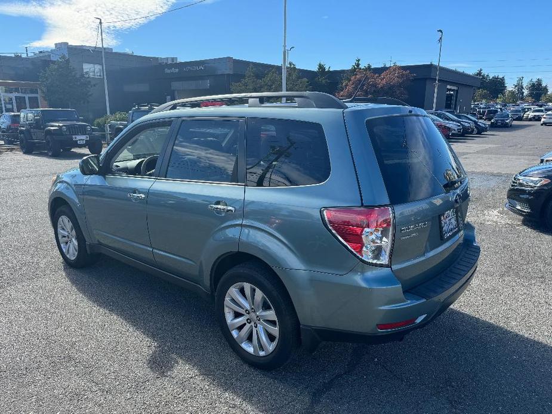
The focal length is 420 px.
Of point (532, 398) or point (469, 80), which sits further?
point (469, 80)

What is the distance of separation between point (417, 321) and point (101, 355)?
92.5 inches

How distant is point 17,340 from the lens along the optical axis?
3.44m

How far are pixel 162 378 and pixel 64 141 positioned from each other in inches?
666

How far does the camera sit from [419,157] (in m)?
2.91

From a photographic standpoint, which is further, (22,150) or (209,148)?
(22,150)

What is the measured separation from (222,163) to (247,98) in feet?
1.91

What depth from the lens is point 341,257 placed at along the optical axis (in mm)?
2479

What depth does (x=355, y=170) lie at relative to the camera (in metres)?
2.51

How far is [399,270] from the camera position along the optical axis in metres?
2.55

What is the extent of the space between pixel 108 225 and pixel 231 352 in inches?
72.5

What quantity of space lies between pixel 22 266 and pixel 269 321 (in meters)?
3.66

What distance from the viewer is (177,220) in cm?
338

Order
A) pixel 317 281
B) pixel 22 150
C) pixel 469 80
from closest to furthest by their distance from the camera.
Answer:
pixel 317 281, pixel 22 150, pixel 469 80

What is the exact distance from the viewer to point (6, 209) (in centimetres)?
800

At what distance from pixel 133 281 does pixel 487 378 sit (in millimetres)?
3517

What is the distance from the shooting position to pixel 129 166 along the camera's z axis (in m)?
4.38

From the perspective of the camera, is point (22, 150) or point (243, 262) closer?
point (243, 262)

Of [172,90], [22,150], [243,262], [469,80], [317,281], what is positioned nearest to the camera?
[317,281]

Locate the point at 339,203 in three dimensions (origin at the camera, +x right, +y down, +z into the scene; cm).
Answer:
(37, -2, 249)

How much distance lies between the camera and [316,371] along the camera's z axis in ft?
9.95

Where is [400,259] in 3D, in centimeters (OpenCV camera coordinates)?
(76, 32, 255)

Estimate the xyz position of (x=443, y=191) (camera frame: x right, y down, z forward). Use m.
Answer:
(1.17, -0.11, 2.93)
